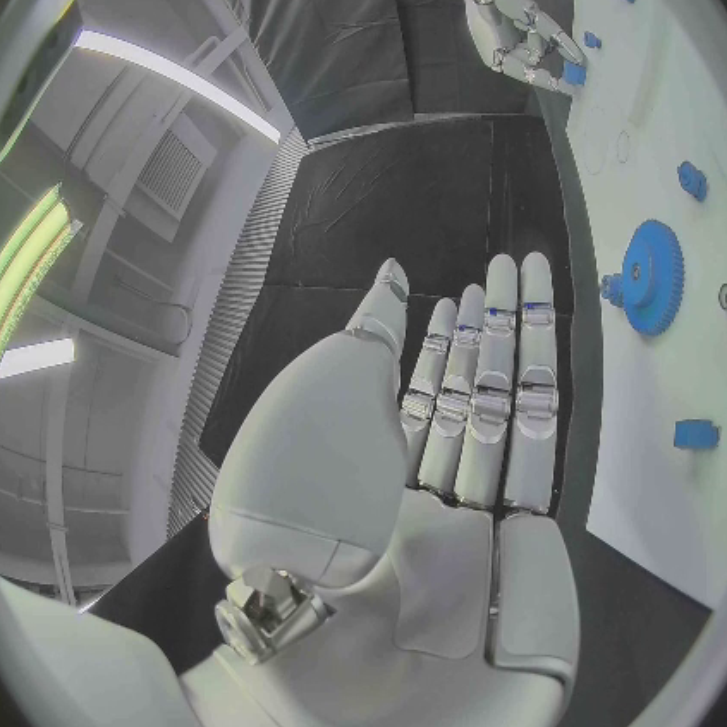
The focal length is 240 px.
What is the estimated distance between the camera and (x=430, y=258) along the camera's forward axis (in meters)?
0.73

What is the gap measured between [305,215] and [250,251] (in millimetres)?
444

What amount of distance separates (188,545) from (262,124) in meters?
2.07

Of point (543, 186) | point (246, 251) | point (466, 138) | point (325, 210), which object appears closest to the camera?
point (543, 186)

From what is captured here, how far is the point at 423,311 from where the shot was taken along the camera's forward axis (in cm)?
70.7

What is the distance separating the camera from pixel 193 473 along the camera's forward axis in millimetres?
1077

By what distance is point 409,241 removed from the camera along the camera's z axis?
2.557 ft

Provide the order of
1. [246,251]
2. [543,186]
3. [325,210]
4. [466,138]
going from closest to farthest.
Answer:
1. [543,186]
2. [466,138]
3. [325,210]
4. [246,251]

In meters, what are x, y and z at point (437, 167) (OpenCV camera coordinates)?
(0.299, -0.638, 0.792)

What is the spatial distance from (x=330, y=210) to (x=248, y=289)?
57.3 centimetres

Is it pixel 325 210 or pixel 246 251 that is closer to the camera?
pixel 325 210

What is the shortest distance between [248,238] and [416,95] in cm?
120.0

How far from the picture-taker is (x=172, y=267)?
1470 mm

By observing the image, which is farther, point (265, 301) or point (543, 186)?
point (265, 301)

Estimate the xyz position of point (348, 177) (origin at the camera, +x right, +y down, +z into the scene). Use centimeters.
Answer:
(-8.0, -72.8, 100.4)

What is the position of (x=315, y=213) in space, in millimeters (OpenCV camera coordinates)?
(-241, -590, 1049)

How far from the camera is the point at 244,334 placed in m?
1.09

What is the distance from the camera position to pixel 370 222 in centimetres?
87.9

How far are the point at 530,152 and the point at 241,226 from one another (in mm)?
1779

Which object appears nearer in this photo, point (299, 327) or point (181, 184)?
point (299, 327)

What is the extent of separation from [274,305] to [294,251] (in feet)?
0.76

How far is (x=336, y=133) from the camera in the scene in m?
1.11

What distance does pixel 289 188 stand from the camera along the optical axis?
1.25m
